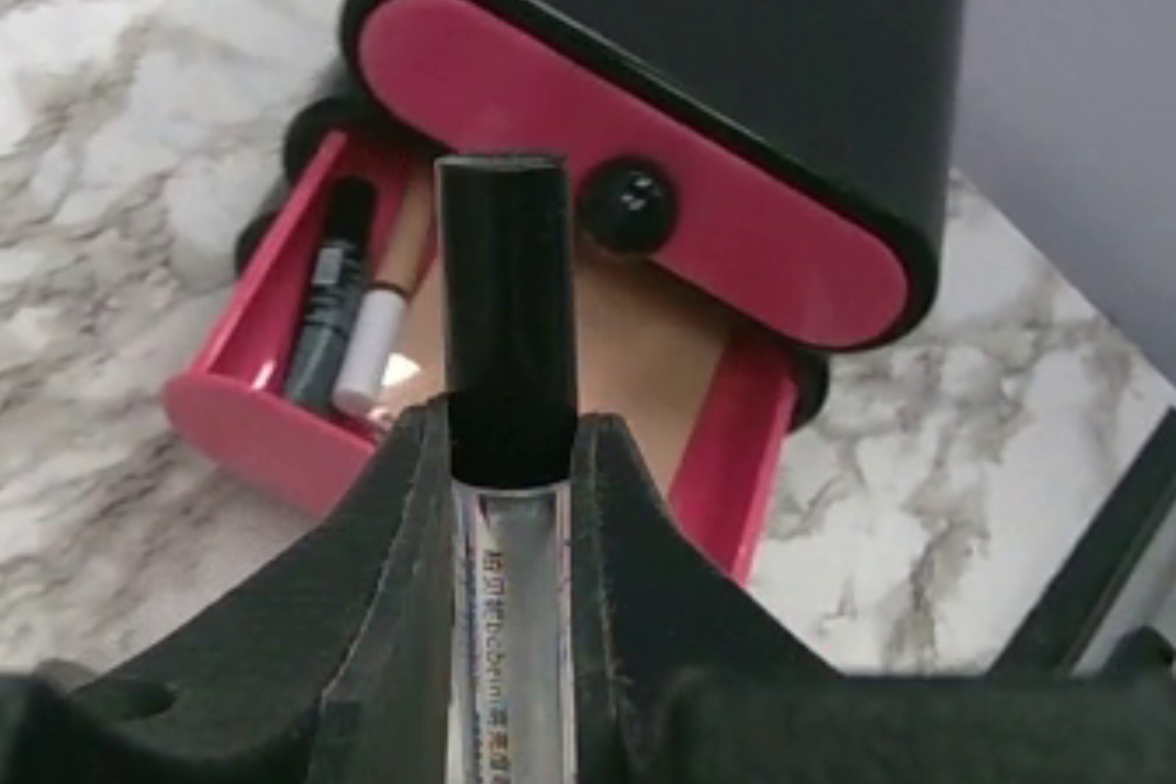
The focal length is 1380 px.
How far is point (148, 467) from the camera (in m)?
0.451
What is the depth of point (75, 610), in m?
0.414
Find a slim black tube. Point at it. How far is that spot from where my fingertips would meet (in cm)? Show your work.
Where the fingertips would meet: at (519, 443), depth ≈ 14.9 cm
Slim black tube: at (505, 201), depth ≈ 14.0 cm
Forward = object depth − fingertip depth = 14.0 − 14.9 = -0.9 cm
Right of the fingertips ≈ -0.1 cm
Down from the fingertips ≈ -2.6 cm
Straight-line distance = √(forward² + right² + down²) = √((-0.9)² + (-0.1)² + (-2.6)²) = 2.8 cm
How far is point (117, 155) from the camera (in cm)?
51.9
